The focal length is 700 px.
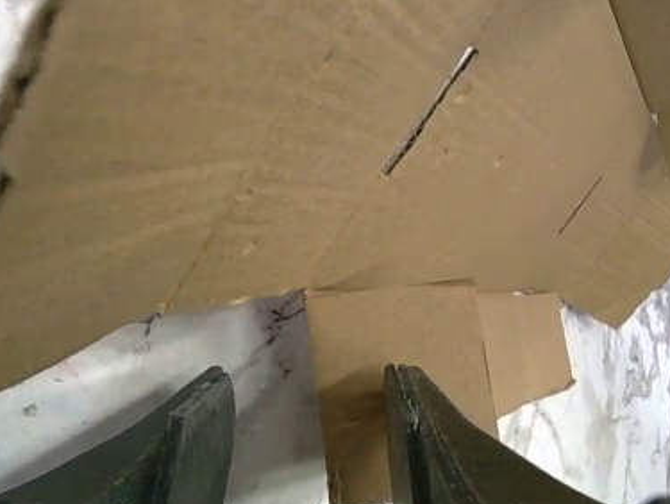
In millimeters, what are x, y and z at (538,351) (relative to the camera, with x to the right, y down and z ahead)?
(78, 38, 264)

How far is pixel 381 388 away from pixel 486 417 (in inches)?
0.95

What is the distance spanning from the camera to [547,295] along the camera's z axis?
280 mm

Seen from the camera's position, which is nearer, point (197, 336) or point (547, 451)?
point (197, 336)

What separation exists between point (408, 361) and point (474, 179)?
0.191 ft

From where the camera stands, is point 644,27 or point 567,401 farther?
point 567,401

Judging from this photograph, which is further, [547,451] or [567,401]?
[567,401]

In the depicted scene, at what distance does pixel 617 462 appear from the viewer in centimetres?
37.4

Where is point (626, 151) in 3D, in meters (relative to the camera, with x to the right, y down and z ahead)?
(0.108, -0.037, 0.260)

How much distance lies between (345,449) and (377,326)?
0.028 metres

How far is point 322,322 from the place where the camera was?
6.01 inches

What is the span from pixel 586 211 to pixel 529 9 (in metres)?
0.123

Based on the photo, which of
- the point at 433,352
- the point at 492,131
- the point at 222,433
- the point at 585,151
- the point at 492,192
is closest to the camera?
the point at 222,433

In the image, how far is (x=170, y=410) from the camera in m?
0.113

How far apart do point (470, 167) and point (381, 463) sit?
79 millimetres

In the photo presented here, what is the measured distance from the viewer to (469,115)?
0.541ft

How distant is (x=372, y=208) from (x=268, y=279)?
2.9 centimetres

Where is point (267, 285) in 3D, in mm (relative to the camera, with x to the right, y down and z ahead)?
(-14, 7, 145)

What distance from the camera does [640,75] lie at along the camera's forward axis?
0.235 metres

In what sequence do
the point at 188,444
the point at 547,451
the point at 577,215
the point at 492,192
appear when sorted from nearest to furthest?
the point at 188,444 → the point at 492,192 → the point at 577,215 → the point at 547,451

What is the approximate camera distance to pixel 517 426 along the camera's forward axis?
0.922 ft

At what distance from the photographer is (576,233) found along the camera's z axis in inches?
10.67

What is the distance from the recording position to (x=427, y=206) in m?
0.175
